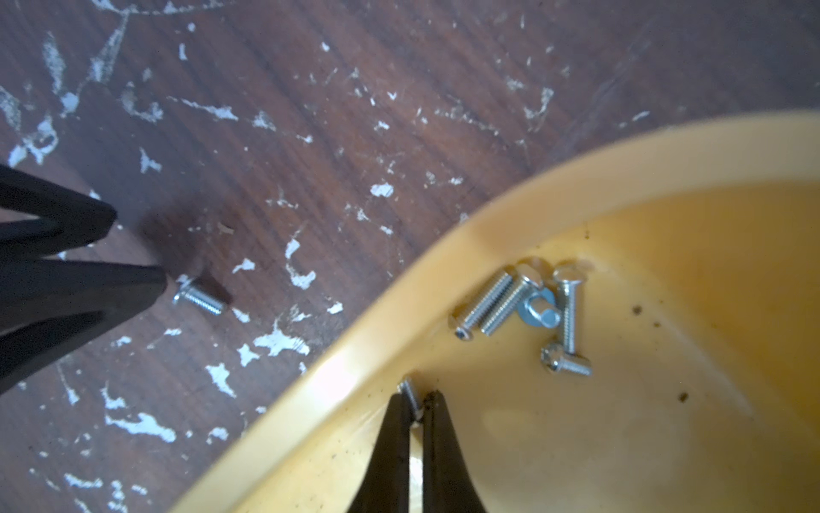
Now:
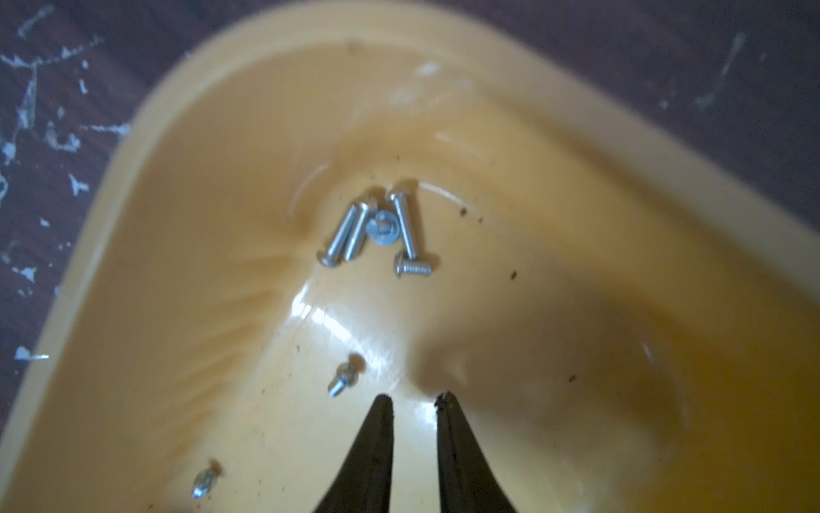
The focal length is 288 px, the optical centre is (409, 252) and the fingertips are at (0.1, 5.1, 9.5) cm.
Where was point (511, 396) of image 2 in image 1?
out of view
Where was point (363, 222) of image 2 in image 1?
[517, 296]
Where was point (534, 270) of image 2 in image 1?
[712, 399]
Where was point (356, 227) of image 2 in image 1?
[506, 299]
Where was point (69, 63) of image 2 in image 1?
[172, 21]
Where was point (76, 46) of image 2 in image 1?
[185, 4]
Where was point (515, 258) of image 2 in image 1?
[691, 379]
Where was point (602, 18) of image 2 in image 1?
out of view
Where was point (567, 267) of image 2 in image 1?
[753, 406]
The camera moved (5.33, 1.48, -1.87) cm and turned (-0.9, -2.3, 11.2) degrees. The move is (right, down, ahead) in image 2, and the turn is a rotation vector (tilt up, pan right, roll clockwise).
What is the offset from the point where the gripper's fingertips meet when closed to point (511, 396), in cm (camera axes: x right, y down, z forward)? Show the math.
Same point in image 1: out of view, so can't triangulate
Estimated depth ≈ 10.6 cm
Right of the camera ≈ 3.8 cm
Down from the camera ≈ 4.9 cm
From the fingertips = (right, down, depth) − fingertips = (3.8, 4.9, 10.6) − (0.1, 5.1, 9.5) = (3.7, -0.2, 1.1) cm
Would closing now pinch that exact spot? maybe
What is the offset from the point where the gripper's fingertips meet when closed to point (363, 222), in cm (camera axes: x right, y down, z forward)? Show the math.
Same point in image 1: (517, 296)
Lens distortion: small
Corrected for the turn = (517, 296) rotated by (0.9, 2.3, -11.2) degrees = (536, 269)
Shift in x = 536 − 363 = 173 px
Pixels from centre = 536 − 409 = 127 px
Depth = (focal length × move right − pixels from centre × move ahead) ÷ shift = (288 × 5.33 − 127 × (-1.87)) ÷ 173 = (1535.04 − (-237.49)) ÷ 173 = 1772.53 ÷ 173 = 10.2 cm
Right of the camera = (x − centre x) × depth ÷ focal length = (363 − 409) × 10.2 ÷ 288 = -1.6 cm
Down from the camera = (y − centre y) × depth ÷ focal length = (222 − 252) × 10.2 ÷ 288 = -1.1 cm
From the fingertips = (right, down, depth) − fingertips = (-1.6, -1.1, 10.2) − (0.1, 5.1, 9.5) = (-1.7, -6.2, 0.7) cm
Would closing now pinch that exact spot? no
